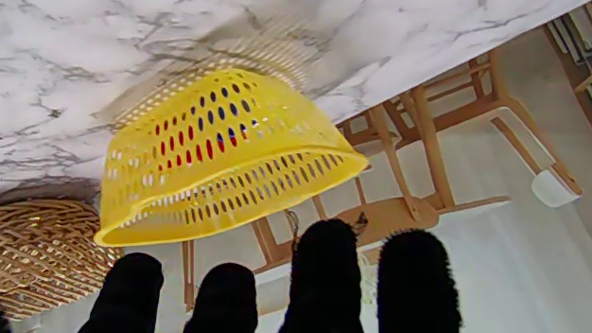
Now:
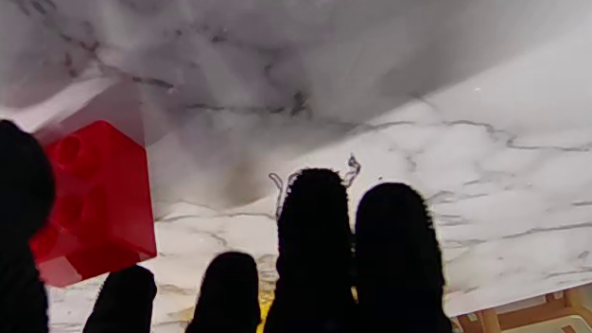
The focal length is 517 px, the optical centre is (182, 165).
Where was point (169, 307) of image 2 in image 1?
[89, 105]
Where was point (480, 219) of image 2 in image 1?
out of view
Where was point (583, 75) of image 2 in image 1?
out of view
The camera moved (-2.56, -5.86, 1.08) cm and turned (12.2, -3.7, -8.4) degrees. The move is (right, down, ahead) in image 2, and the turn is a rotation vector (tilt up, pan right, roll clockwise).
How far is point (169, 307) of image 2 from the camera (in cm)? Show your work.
Match in image 1: (89, 105)
Lens distortion: small
Corrected for the turn = (89, 105) rotated by (-12.2, 3.7, 8.4) degrees = (125, 205)
Shift in y = 205 - 307 = -102 px
Pixels from centre = 205 - 165 = 40 px
Depth = (focal length * move down - pixels from centre * move ahead) / shift = (517 * (-5.86) - 40 * 1.08) / (-102) = (-3029.62 - 43.2) / (-102) = -3072.82 / (-102) = 30.1 cm
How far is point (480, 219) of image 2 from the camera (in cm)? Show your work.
Match in image 1: out of view, so can't triangulate
Depth: about 23.1 cm
